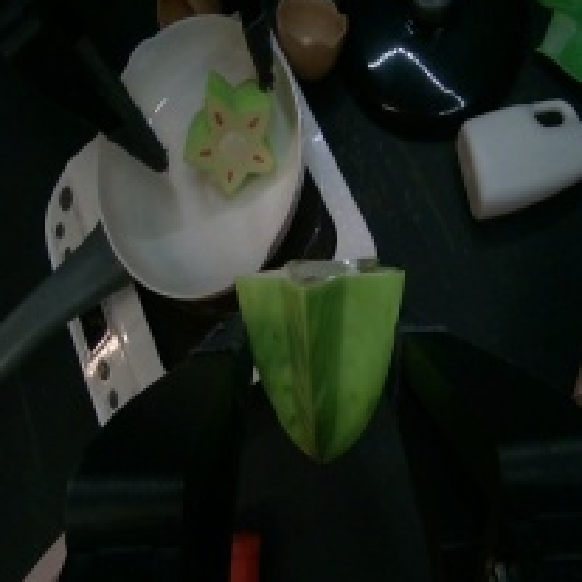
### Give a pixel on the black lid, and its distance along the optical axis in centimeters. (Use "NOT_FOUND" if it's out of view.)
x=425, y=57, 25 centimetres

